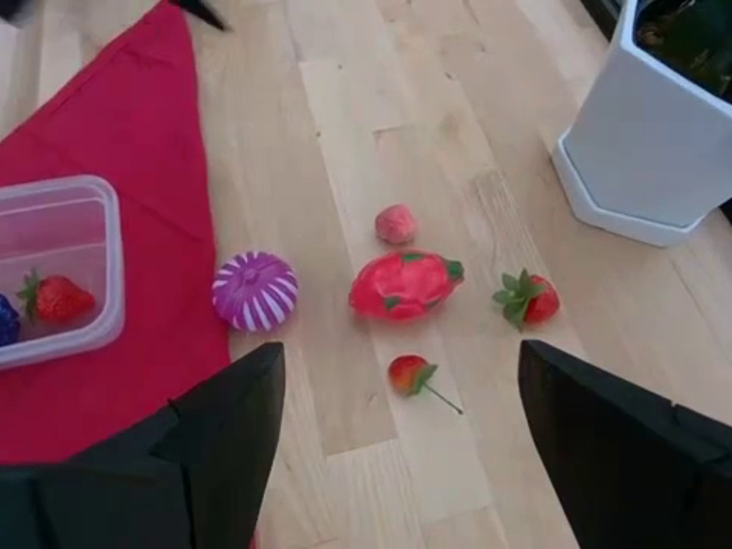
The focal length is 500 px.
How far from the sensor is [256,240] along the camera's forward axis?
37.2 centimetres

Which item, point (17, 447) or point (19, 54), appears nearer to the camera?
point (17, 447)

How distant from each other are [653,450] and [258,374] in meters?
0.060

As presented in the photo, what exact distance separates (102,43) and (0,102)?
10.7cm

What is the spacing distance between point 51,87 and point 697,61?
504mm

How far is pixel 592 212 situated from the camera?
0.374 meters

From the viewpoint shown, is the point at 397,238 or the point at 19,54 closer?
the point at 397,238

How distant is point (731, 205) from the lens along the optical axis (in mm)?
392

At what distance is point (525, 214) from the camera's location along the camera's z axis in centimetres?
39.2

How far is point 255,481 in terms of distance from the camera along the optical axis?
84mm

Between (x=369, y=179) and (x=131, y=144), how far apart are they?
7.88 inches

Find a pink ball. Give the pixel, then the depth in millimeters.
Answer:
(395, 224), 359 millimeters

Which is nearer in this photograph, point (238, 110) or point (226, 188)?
point (226, 188)

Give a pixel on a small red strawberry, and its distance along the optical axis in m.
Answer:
(55, 298), 0.315 m

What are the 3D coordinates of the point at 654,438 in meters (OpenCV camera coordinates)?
(0.037, 0.021, 0.064)

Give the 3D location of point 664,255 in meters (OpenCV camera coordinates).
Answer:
(0.226, -0.014, 0.379)

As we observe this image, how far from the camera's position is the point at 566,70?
1.535 ft

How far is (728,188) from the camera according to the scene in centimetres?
31.9

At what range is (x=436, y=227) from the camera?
383 mm
